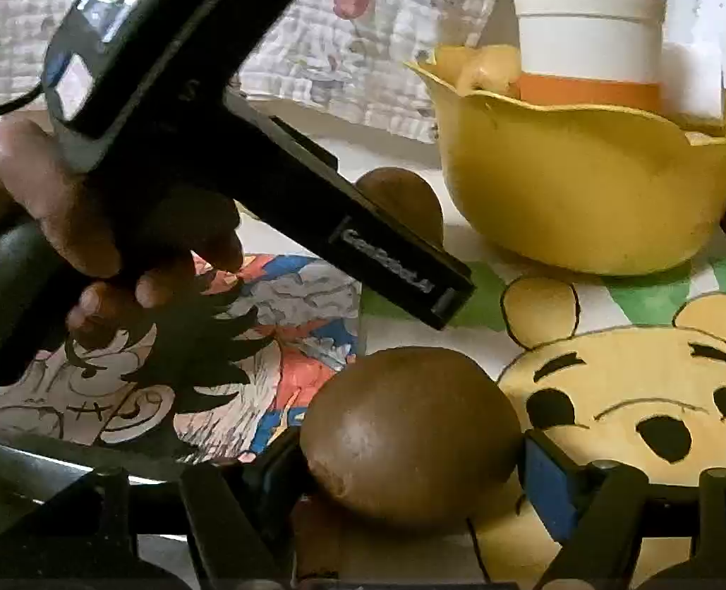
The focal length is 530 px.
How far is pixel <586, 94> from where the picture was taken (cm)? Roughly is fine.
23 cm
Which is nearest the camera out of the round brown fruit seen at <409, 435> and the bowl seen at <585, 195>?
The round brown fruit
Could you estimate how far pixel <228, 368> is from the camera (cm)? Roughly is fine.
22 cm
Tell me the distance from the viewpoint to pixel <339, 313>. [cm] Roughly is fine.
25 cm
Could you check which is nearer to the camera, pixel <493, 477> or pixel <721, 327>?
Pixel <493, 477>
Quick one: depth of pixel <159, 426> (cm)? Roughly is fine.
19 cm
